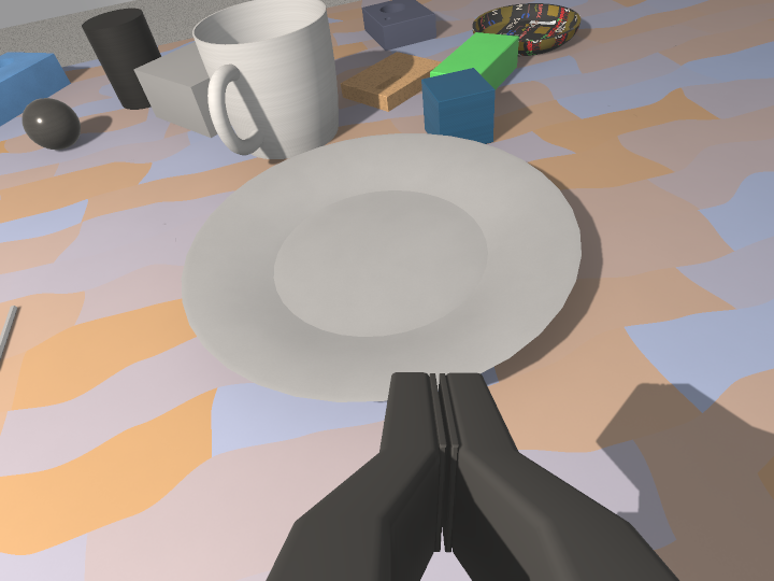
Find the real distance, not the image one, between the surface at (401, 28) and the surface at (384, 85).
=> 106 millimetres.
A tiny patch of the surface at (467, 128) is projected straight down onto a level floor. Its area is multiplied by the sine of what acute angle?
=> 0 degrees.
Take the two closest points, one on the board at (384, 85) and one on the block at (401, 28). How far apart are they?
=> 39 millimetres.
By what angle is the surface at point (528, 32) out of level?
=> 0 degrees.
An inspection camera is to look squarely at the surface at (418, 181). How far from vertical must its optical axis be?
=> 21 degrees.
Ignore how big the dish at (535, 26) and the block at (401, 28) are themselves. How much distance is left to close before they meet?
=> 38 millimetres.
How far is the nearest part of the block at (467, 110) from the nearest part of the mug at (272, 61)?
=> 62 millimetres.
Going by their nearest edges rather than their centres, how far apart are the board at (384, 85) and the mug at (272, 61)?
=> 24 millimetres.
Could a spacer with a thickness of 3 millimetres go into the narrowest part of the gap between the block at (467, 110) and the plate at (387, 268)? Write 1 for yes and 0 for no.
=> 1
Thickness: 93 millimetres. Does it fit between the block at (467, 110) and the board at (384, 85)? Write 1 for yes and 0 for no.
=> 0
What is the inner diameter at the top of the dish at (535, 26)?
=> 89 millimetres.
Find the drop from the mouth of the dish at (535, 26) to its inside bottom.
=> 12 millimetres.
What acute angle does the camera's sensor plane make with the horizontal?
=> 45 degrees.
